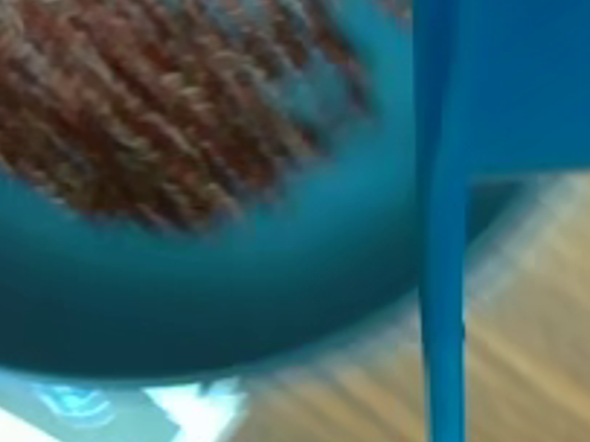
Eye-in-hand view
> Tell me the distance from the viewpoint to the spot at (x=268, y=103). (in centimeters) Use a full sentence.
Seen from the camera, the spot at (x=268, y=103) lies at a depth of 21.8 centimeters.
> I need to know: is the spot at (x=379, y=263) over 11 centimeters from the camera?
yes
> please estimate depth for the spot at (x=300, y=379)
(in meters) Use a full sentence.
In camera coordinates, the spot at (x=300, y=379) has a depth of 0.268 meters.
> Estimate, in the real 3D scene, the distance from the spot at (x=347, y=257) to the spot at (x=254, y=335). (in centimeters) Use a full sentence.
As the crow flies, the spot at (x=347, y=257) to the spot at (x=254, y=335) is 3.1 centimeters.
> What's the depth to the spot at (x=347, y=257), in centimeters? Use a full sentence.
Seen from the camera, the spot at (x=347, y=257) lies at a depth of 20.0 centimeters.
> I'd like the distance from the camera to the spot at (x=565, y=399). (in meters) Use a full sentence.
The estimated depth of the spot at (x=565, y=399) from the camera is 0.271 meters.
